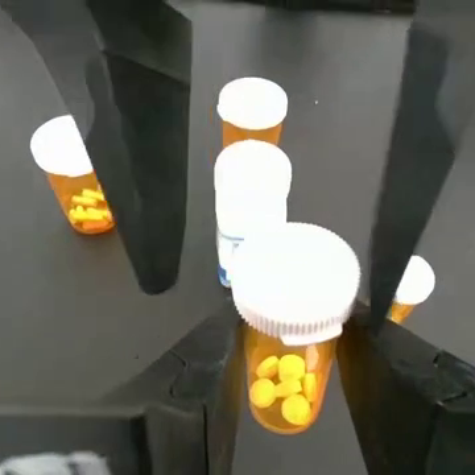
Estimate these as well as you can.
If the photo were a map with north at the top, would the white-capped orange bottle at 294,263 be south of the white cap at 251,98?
yes
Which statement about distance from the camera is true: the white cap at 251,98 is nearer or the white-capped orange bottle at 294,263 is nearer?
the white-capped orange bottle is nearer
